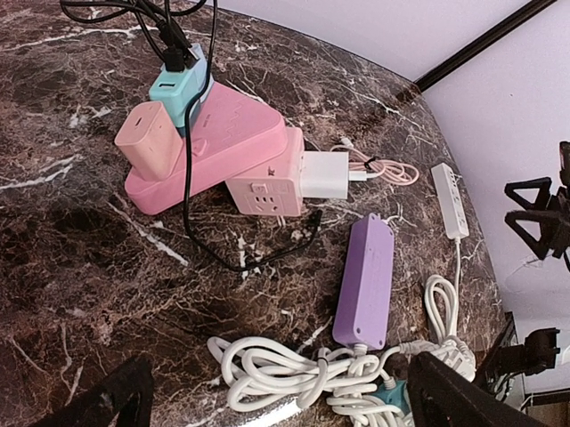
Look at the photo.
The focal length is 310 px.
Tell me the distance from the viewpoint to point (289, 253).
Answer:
That's 308 millimetres.
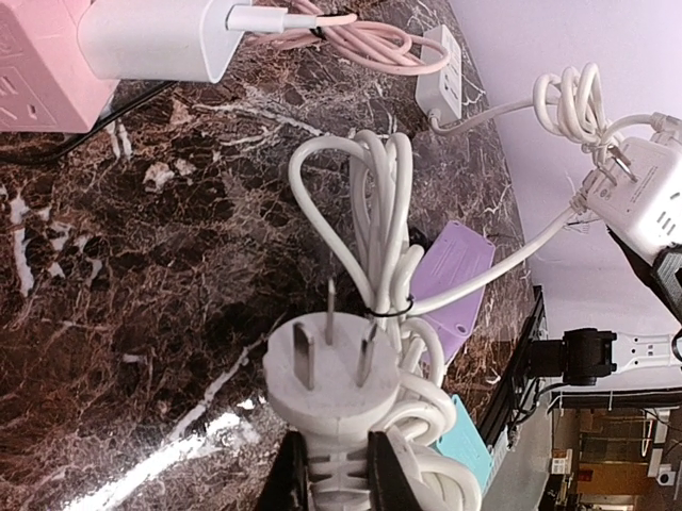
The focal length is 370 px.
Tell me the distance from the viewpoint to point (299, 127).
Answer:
That's 224 millimetres.
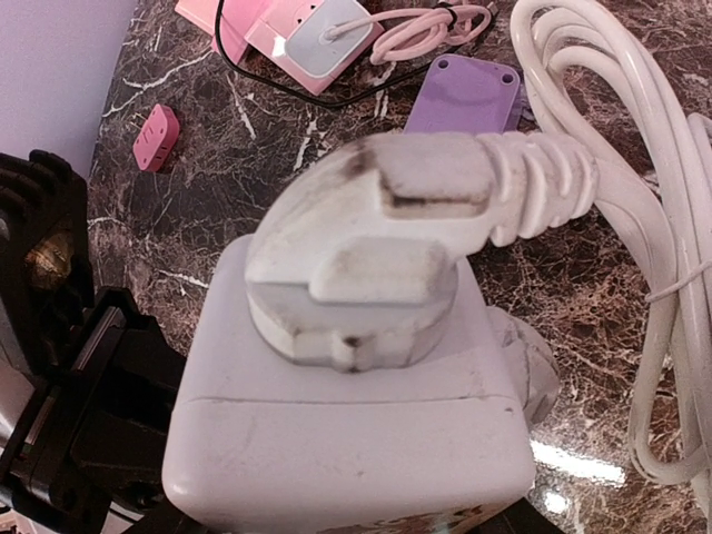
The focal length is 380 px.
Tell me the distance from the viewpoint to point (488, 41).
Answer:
That's 194 millimetres.
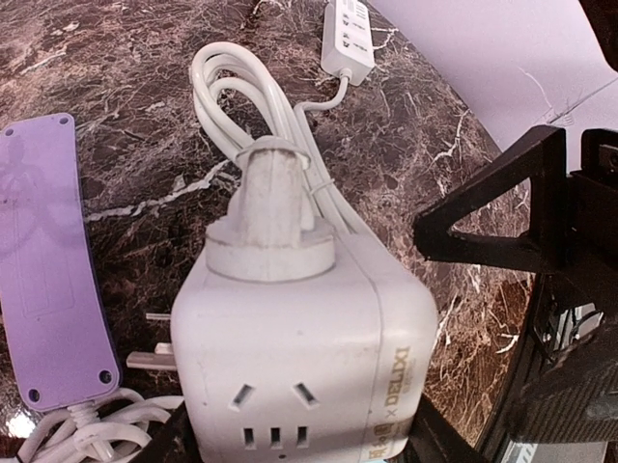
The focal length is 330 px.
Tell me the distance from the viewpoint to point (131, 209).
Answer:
That's 187 millimetres.
